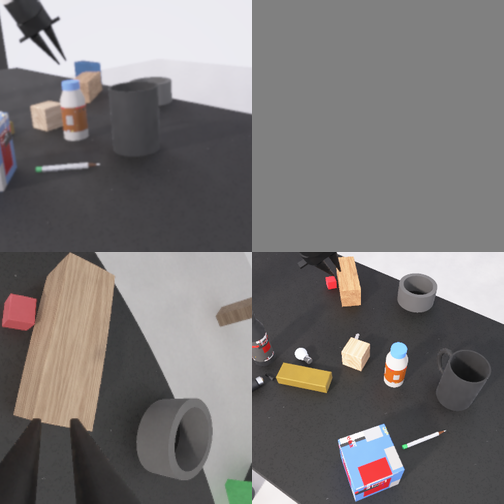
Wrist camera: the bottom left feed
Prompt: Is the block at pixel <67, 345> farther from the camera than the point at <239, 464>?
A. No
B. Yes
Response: A

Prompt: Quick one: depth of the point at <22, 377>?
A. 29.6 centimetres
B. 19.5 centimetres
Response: B

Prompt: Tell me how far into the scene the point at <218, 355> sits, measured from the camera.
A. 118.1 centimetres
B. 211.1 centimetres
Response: B

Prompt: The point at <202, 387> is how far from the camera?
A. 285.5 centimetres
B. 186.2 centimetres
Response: B

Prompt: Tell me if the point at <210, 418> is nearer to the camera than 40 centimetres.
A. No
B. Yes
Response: B

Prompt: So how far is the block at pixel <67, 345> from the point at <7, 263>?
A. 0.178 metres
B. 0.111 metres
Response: B

